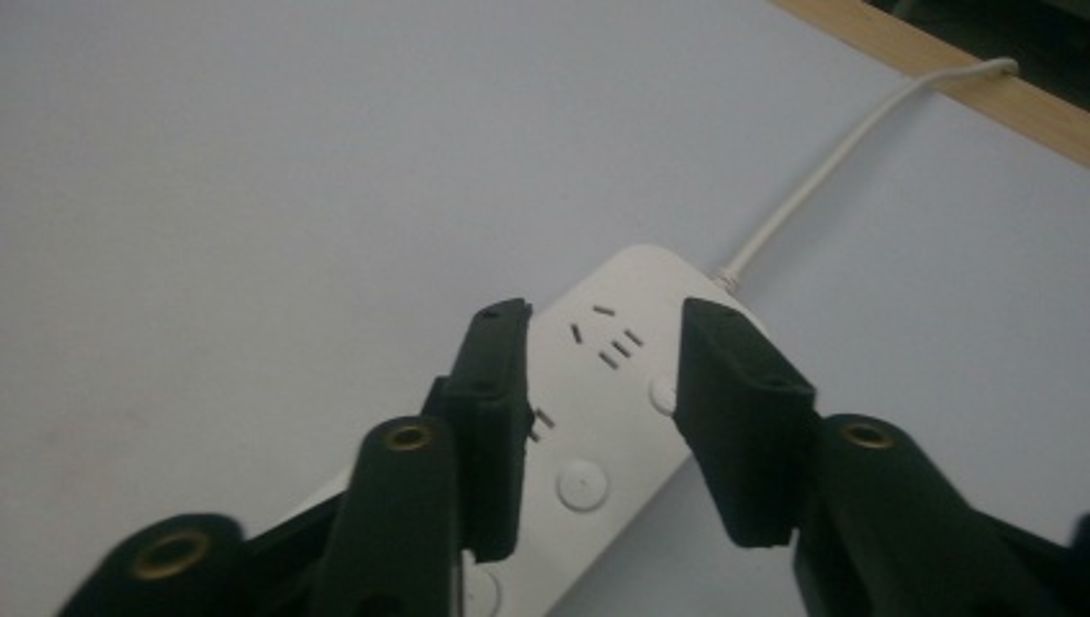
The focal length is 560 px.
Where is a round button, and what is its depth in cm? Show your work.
Position in the image: (579, 482)
Opposite edges: (583, 461), (583, 510)
Span in the image = 510 - 461 = 49 px
Physical span ≈ 1.4 cm
Distance = focal length · physical span / span in the image = 560 · 1.4 / 49 = 16.0 cm
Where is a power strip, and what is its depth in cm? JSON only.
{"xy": [607, 451], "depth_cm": 16.9}
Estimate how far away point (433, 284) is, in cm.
23.5
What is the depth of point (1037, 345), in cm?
23.8
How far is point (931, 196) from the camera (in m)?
0.281
